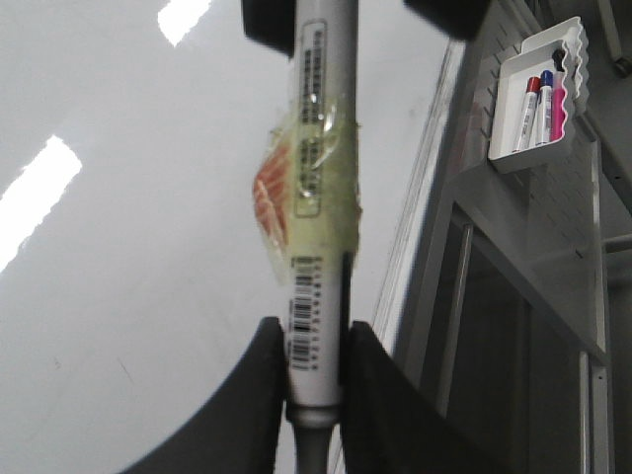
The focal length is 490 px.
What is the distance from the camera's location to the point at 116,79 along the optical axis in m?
0.378

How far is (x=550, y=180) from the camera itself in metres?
0.701

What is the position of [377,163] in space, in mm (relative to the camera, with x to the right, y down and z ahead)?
(50, -44, 399)

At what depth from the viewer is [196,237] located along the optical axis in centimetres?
32.6

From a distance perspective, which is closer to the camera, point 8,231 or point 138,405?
point 138,405

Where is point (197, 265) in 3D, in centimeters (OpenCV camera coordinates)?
(-7.7, 3.1, 31.6)

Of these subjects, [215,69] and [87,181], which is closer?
[87,181]

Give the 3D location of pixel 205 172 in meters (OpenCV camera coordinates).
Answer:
(-0.081, -0.033, 0.355)

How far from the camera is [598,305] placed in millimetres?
685

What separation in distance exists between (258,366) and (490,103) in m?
0.612

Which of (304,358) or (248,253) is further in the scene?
(248,253)

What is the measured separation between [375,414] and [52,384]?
245 mm

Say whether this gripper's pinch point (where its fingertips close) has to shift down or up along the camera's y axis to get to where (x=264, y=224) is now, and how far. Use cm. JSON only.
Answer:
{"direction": "up", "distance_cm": 3.1}

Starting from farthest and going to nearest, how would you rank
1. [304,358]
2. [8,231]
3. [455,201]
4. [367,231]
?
[455,201] → [367,231] → [8,231] → [304,358]

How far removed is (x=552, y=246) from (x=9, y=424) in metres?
0.610

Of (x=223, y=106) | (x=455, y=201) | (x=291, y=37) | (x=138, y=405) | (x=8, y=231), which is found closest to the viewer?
(x=291, y=37)

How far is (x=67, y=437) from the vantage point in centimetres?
25.0

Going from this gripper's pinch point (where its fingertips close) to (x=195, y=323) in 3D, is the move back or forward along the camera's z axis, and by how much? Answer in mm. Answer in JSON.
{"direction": "forward", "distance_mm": 180}

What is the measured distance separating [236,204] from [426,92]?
0.225 m

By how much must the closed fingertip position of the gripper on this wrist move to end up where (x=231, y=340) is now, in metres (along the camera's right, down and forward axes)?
(-0.051, 0.041, 0.179)

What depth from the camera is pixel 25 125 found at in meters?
0.337

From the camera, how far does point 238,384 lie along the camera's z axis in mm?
83

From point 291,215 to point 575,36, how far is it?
2.317 feet

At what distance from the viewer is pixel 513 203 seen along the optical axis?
58.7cm

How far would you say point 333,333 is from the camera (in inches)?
3.98

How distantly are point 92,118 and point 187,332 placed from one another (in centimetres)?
17.5

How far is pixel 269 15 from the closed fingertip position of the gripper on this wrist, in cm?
8.4
